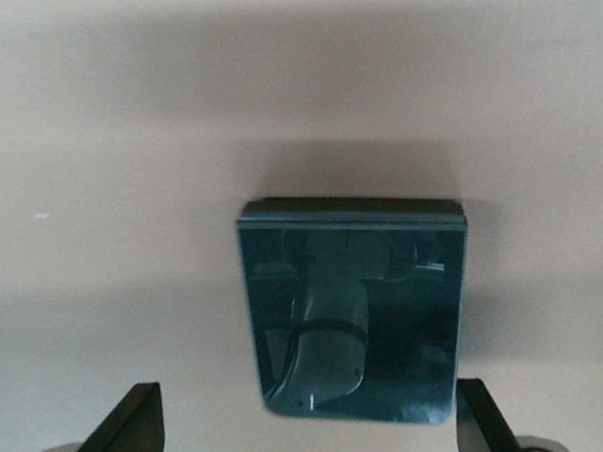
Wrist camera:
Query: The black phone at x=353, y=309 is how far from the camera?
a. 16.0 centimetres b. 30.0 centimetres c. 8.6 centimetres d. 56.3 centimetres
Result: a. 16.0 centimetres
Query: Depth to the spot at pixel x=551, y=34, please.
a. 19.9 centimetres b. 8.5 centimetres c. 13.0 centimetres d. 30.4 centimetres
Result: c. 13.0 centimetres
Query: How far away from the viewer does the spot at pixel x=368, y=26 sit?
a. 13.9 centimetres b. 8.0 centimetres
Result: a. 13.9 centimetres
Query: Tell me the distance between the camera and the spot at pixel x=570, y=328.
a. 27.4 centimetres b. 16.8 centimetres
Result: b. 16.8 centimetres
